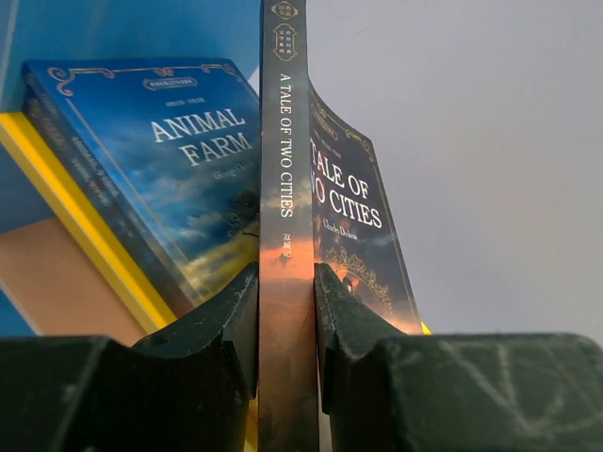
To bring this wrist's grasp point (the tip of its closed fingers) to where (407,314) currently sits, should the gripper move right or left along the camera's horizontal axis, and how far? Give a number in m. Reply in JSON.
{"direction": "right", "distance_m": 0.063}

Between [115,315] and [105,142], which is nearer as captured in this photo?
[105,142]

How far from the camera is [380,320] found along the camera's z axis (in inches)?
3.44

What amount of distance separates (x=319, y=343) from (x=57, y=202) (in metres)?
0.157

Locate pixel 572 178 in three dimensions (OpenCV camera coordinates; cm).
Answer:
(28.1, -5.5, 38.2)

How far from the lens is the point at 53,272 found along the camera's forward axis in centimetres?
28.4

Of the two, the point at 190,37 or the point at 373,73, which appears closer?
the point at 190,37

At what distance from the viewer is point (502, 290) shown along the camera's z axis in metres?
0.463

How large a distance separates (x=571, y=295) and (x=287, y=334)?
445mm

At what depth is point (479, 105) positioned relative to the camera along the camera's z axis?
0.403m

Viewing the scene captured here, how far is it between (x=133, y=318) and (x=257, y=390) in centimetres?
22.8

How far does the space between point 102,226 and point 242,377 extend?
13.0cm

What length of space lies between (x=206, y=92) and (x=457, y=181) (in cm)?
32.2

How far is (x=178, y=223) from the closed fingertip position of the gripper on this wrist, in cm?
6.4

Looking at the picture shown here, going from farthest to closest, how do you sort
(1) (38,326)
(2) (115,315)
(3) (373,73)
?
(3) (373,73), (2) (115,315), (1) (38,326)

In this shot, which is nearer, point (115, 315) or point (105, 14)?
point (105, 14)

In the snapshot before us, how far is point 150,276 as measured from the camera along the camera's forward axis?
0.593ft

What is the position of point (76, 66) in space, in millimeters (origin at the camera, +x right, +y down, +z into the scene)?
(-116, -84, 186)

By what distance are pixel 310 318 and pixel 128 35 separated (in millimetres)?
182

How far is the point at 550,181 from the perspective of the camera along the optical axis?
0.394 metres

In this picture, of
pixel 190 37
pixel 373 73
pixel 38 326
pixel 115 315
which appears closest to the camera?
pixel 190 37

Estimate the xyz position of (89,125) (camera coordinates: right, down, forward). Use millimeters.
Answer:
(-103, -51, 175)

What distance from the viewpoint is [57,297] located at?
0.278 metres

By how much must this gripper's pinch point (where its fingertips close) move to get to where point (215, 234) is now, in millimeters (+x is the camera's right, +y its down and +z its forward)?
(-39, -15, 37)

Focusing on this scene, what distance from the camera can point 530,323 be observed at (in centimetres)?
46.0

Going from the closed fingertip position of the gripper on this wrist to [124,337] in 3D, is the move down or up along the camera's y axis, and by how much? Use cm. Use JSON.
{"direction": "down", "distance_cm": 6.9}

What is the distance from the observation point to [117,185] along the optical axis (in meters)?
0.168
